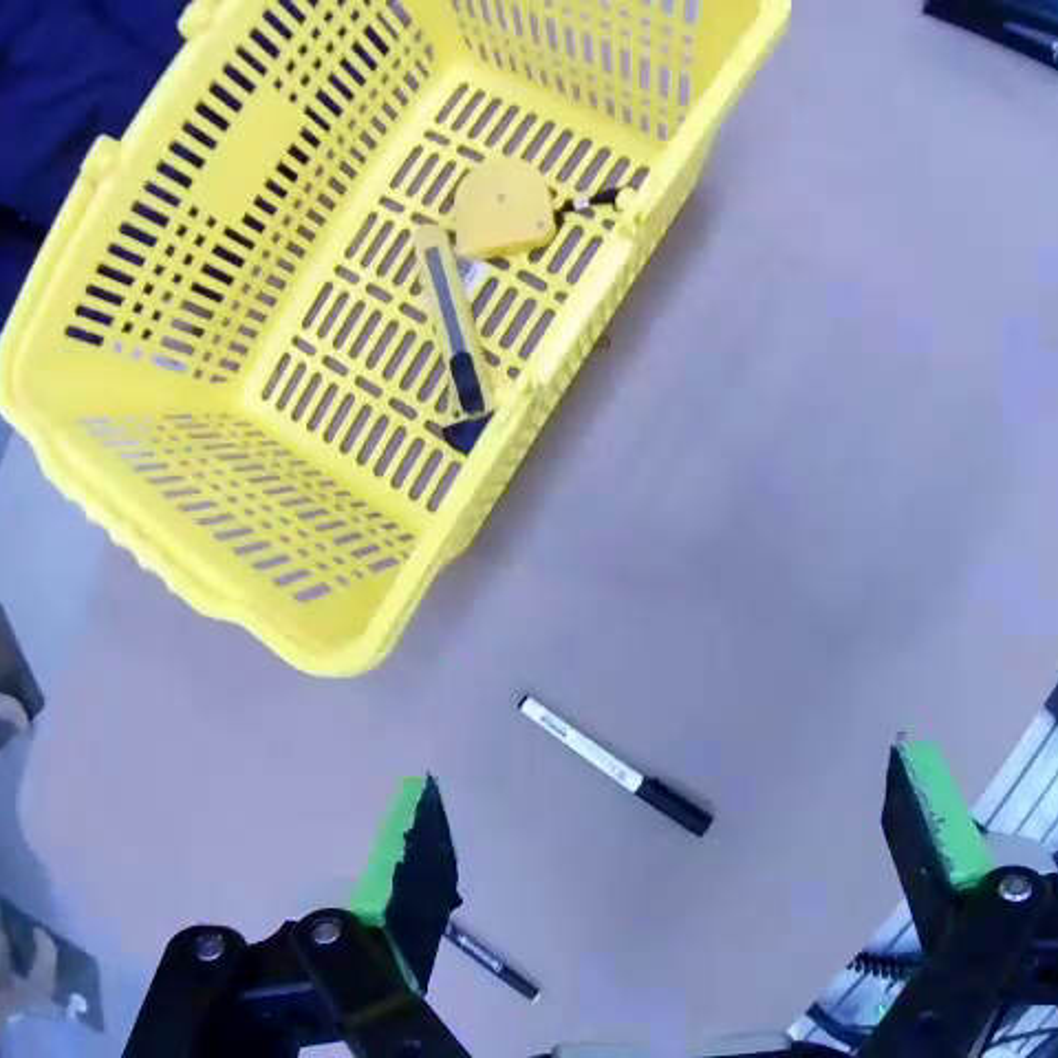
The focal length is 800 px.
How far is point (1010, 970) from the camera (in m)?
0.076
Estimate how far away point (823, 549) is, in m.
0.455
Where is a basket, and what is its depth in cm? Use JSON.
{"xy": [221, 373], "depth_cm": 45.4}
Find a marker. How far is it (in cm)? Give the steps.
Pixel: (646, 787)
Edge pixels: (521, 706), (707, 828)
Size in the image = √((707 - 521)² + (828 - 706)²) = 222 px
Actual size ≈ 13.4 cm
Distance from the camera = focal length × actual size / size in the image = 800 × 13.4 / 222 = 48.3 cm
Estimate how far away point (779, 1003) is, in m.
0.465
